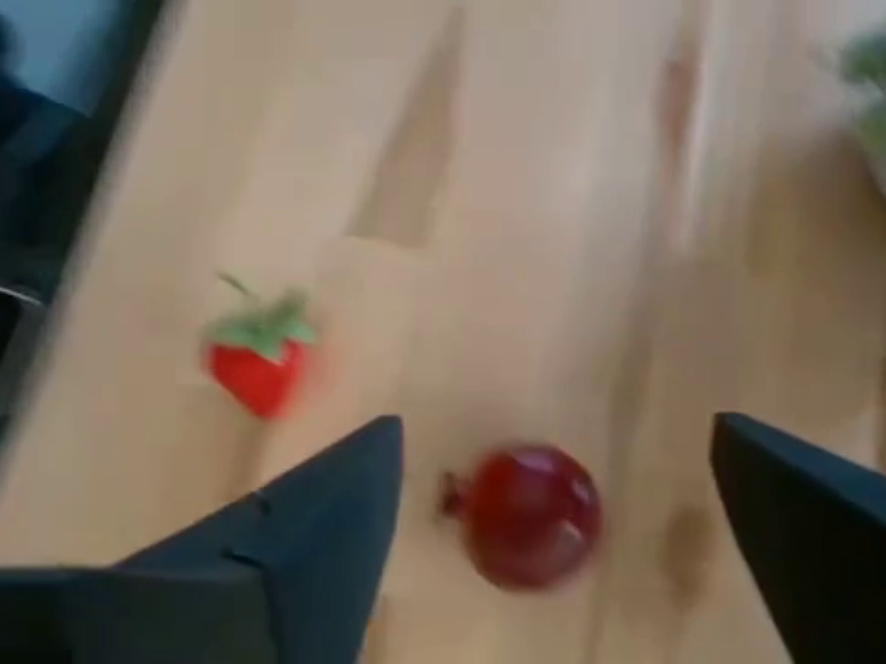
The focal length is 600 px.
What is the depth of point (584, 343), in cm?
22.4
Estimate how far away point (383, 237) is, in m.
0.231
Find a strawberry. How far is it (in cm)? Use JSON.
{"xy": [255, 362], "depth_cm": 19.6}
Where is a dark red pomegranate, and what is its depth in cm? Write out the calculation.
Position in the image: (528, 517)
Opposite edges: (491, 450), (564, 578)
Size in the image = √((564 − 491)² + (578 − 450)²) = 147 px
Real size ≈ 4.4 cm
Depth = focal length × real size ÷ size in the image = 600 × 4.4 ÷ 147 = 18.0 cm
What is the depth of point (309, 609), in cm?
6.3
